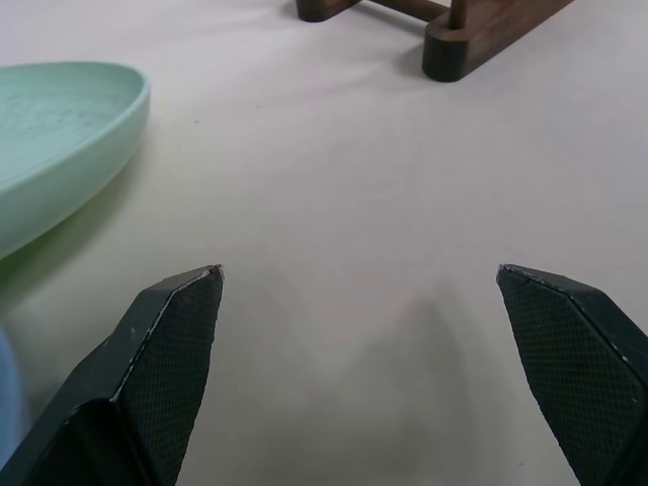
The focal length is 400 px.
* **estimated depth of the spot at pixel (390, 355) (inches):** 4.3
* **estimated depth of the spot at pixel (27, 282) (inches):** 5.3
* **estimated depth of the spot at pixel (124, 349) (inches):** 2.5
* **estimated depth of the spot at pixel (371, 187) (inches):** 5.9
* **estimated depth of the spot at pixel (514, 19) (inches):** 7.6
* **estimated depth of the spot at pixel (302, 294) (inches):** 4.8
